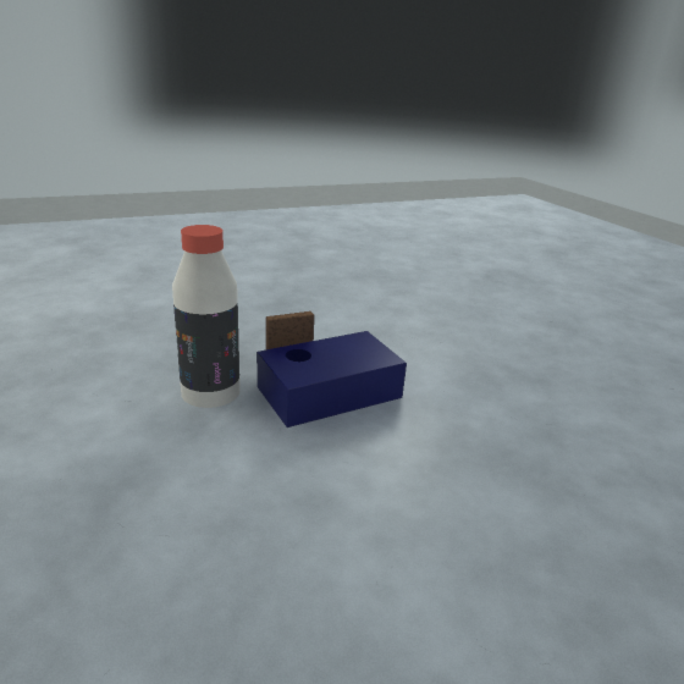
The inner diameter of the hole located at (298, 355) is 22 mm.
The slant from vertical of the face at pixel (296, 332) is 0°.
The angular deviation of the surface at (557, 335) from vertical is 90°.
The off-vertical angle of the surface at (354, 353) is 90°.
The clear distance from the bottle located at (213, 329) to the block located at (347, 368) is 15 mm.
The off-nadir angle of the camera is 63°.
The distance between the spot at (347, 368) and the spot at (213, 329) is 111 mm.
